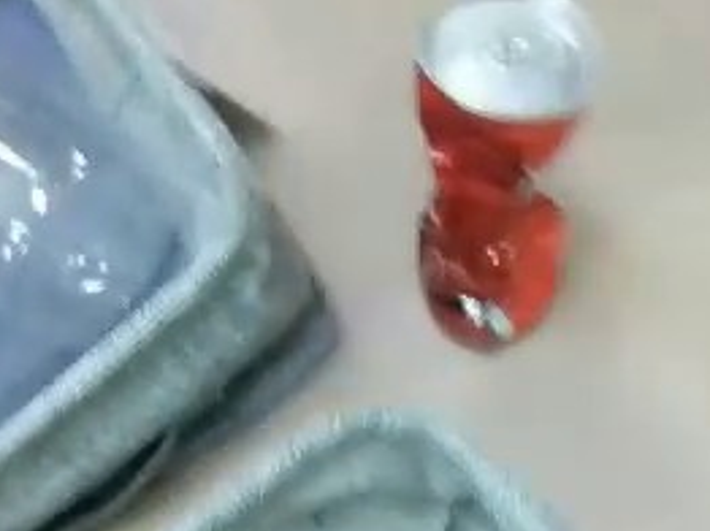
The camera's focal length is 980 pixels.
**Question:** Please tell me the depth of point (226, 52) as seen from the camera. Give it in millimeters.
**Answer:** Maybe 429 mm.

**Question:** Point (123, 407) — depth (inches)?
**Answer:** The camera is 11.4 in from point (123, 407).

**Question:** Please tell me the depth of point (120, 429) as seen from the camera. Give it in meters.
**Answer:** 0.293 m, roughly.

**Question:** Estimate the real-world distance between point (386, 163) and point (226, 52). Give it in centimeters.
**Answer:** I'd say 9.7 cm.

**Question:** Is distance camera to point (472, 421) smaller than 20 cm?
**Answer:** no

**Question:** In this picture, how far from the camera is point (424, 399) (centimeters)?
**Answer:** The depth is 34.4 cm.

